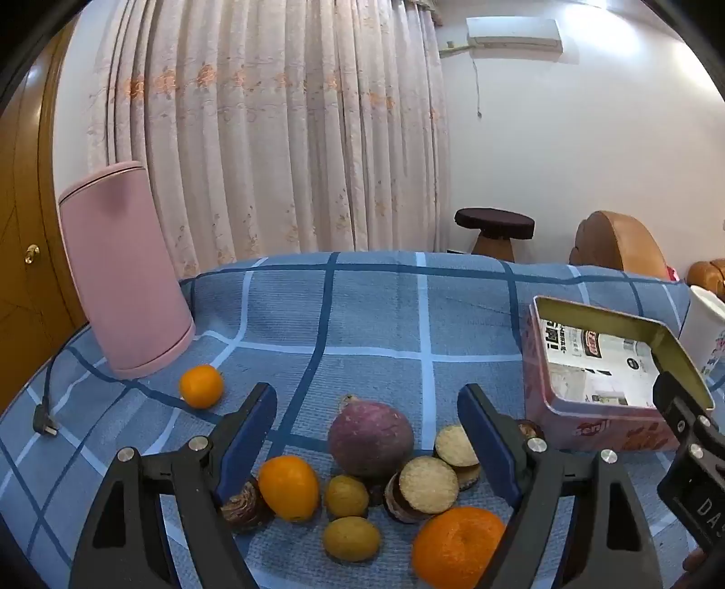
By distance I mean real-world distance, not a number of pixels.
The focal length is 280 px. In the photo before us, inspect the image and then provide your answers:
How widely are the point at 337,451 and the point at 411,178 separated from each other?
2.052m

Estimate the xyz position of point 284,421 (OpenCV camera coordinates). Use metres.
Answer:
(-0.062, 0.084, 0.196)

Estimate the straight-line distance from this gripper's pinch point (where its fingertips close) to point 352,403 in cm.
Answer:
3.0

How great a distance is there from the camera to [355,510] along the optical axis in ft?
0.398

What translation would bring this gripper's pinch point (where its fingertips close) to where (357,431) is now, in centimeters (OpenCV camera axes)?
(-0.4, 2.7, 0.6)

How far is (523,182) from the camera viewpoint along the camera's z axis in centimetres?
192.0

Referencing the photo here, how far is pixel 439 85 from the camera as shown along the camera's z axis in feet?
5.580

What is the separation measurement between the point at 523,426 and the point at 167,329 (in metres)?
0.347

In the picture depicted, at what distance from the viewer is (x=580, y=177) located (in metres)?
1.571

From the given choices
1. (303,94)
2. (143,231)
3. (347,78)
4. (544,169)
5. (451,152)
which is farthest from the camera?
(451,152)

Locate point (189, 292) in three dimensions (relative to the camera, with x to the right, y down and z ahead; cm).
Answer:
(-25.5, -3.0, 34.6)

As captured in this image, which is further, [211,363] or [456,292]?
[456,292]

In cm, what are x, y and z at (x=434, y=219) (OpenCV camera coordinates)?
(58.4, -78.6, 220.6)

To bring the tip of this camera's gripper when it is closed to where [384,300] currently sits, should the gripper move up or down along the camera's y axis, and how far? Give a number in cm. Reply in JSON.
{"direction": "up", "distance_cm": 4.8}

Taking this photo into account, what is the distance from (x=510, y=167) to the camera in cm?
191.9

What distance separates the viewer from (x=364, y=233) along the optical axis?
1.502 meters

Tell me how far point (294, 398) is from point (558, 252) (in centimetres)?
257.2

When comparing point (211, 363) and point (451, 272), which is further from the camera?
point (451, 272)

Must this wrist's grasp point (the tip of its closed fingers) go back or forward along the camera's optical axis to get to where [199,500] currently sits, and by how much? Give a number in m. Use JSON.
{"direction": "back", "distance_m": 0.084}

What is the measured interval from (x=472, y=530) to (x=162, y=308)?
1.099ft

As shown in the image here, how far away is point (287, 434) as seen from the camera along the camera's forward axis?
185 millimetres

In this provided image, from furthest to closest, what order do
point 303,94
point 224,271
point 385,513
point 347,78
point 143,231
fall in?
point 347,78 → point 303,94 → point 224,271 → point 143,231 → point 385,513

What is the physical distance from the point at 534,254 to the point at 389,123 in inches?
65.83

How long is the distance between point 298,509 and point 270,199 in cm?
114.5

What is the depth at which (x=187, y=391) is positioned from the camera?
0.187 meters

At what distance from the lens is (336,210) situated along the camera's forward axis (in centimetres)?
128.3

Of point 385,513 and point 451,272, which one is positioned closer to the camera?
point 385,513
